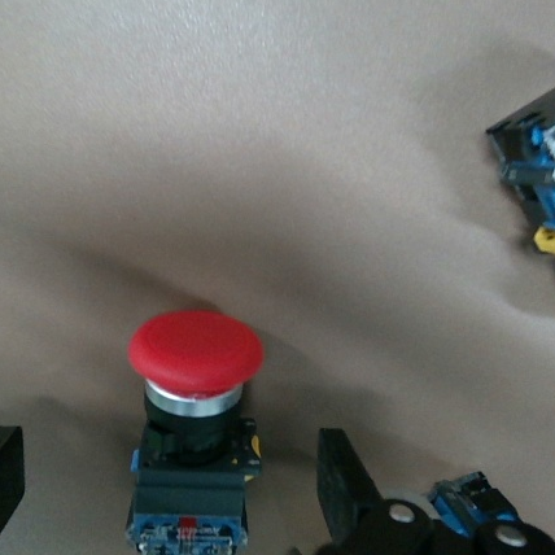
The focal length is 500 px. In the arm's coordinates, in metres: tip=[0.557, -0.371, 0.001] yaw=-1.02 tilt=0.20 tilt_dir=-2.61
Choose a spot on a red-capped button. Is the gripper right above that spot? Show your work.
Red-capped button: at (196, 414)
Going straight down, the gripper lands at: (172, 439)
Gap right in the image ≈ 0.010 m
Gap up in the image ≈ 0.023 m
Image right, in the arm's axes = (cos(yaw), sin(yaw)) = (cos(-1.02), sin(-1.02)) = (0.523, -0.852)
Image up, in the arm's axes = (-sin(yaw), cos(yaw)) = (0.852, 0.523)
Move = gap right × image right + gap up × image up = 0.010 × (0.523, -0.852) + 0.023 × (0.852, 0.523) = (0.025, 0.004) m
New position = tip + move = (0.557, -0.371) + (0.025, 0.004) = (0.582, -0.367) m
Distance to move = √(0.025² + 0.004²) = 0.025 m
Lined up (within 0.02 m)? 0.025 ≥ 0.02, so no
